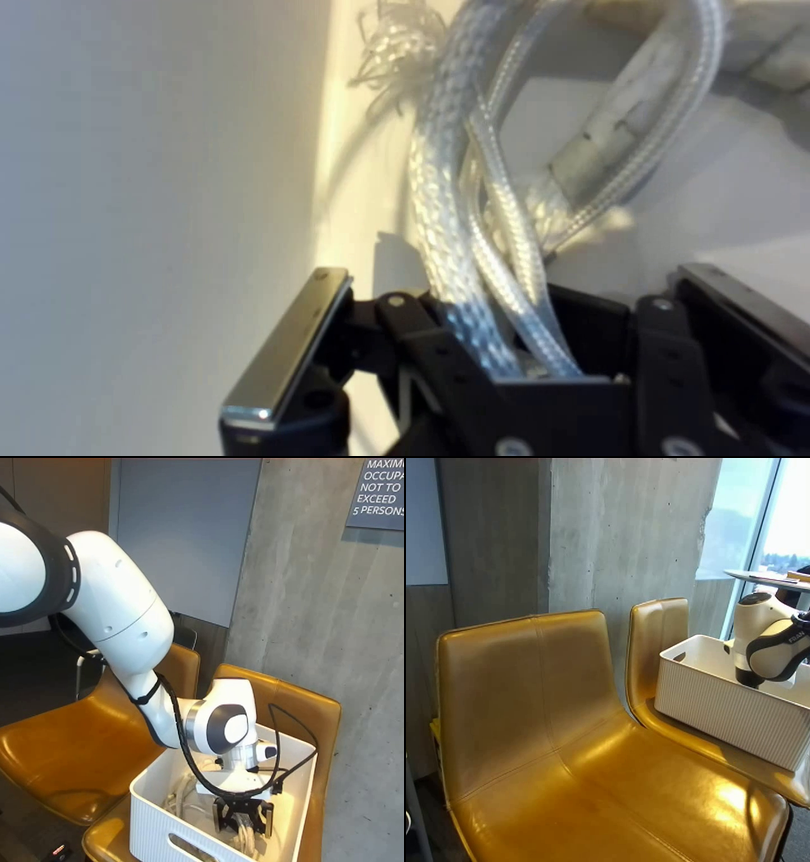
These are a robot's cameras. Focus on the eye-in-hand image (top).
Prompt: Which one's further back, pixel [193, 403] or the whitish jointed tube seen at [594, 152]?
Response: pixel [193, 403]

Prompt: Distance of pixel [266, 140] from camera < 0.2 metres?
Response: yep

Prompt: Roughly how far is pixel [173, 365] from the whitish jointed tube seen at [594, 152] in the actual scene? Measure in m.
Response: 0.150 metres

